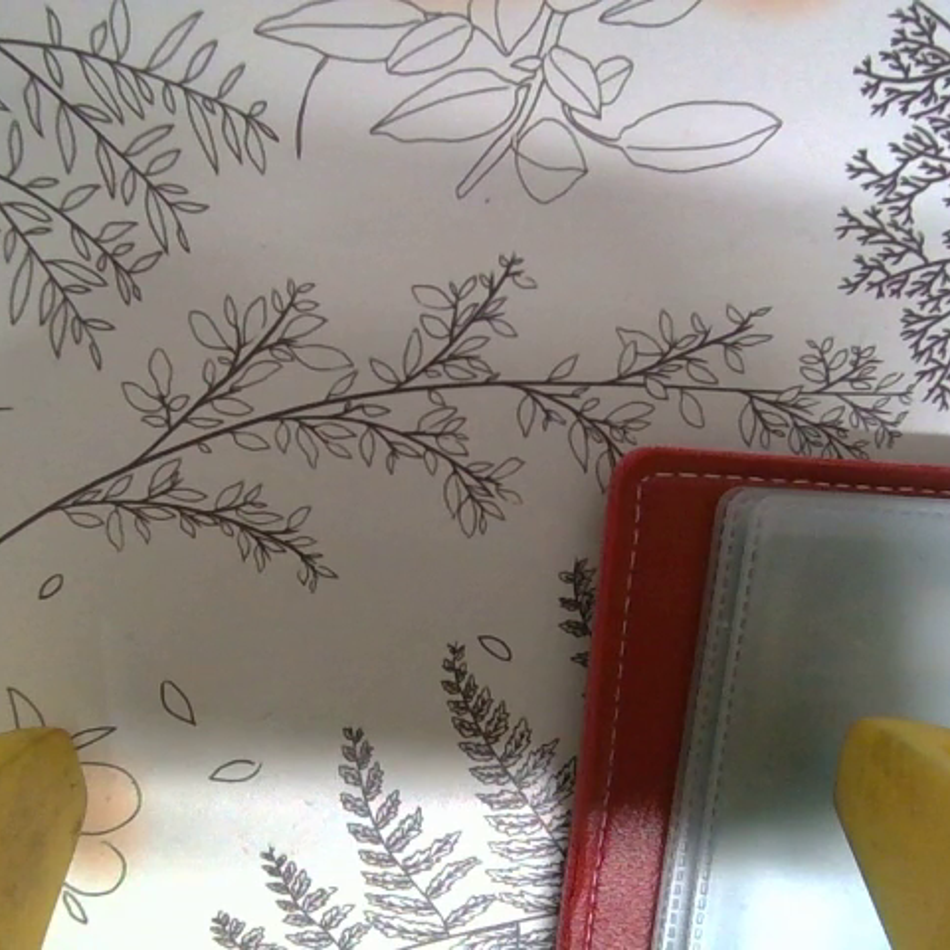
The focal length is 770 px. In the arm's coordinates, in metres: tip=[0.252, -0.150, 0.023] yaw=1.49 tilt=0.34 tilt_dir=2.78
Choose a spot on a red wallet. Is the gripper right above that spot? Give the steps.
Red wallet: pixel (652, 675)
Where the gripper would land: (454, 718)
Gap right in the picture ≈ 0.027 m
Gap up in the picture ≈ 0.007 m
Picture right, in the arm's axes = (cos(yaw), sin(yaw)) = (cos(1.49), sin(1.49)) = (0.081, 0.997)
Picture up, in the arm's axes = (-sin(yaw), cos(yaw)) = (-0.997, 0.081)
Move = gap right × picture right + gap up × picture up = 0.027 × (0.081, 0.997) + 0.007 × (-0.997, 0.081) = (-0.005, 0.027) m
Target = tip + move = (0.252, -0.150) + (-0.005, 0.027) = (0.247, -0.123) m
Length of the move = √((-0.005)² + 0.027²) = 0.027 m
Lined up (within 0.02 m)? 0.027 ≥ 0.02, so no
